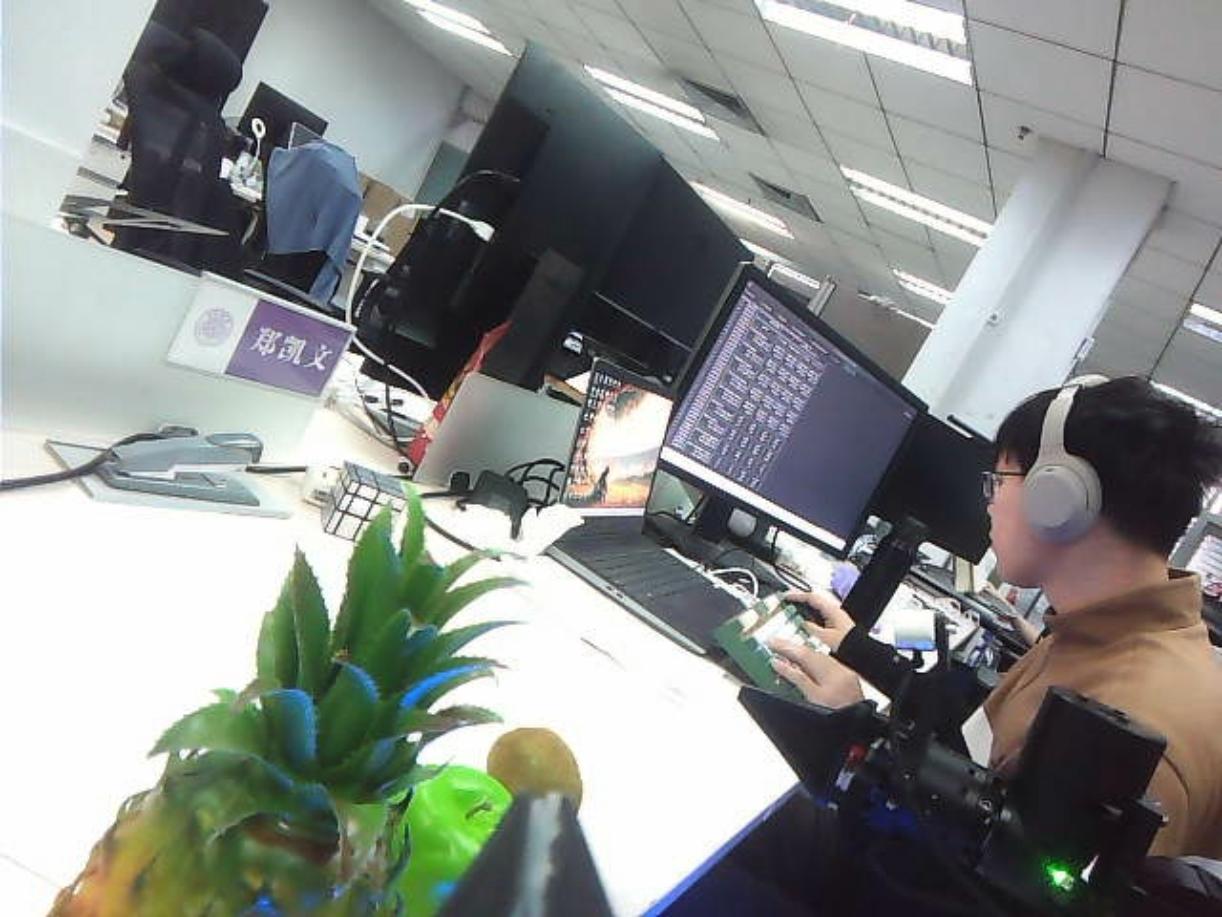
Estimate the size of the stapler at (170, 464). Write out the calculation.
Actual span ≈ 10.9 cm
Endpoints: (108, 460), (244, 469)
Span in the image = sqrt((244 - 108)^2 + (469 - 460)^2) = 136 px
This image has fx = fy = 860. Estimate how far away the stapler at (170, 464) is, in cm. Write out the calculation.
Distance from the camera = focal length * actual span / span in the image = 860 * 10.9 / 136 = 68.9 cm
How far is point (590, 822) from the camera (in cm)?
59.0
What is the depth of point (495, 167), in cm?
122.5
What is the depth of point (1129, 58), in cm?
337.2
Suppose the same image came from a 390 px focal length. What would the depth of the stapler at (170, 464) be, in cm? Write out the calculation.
Distance from the camera = focal length * actual span / span in the image = 390 * 10.9 / 136 = 31.3 cm
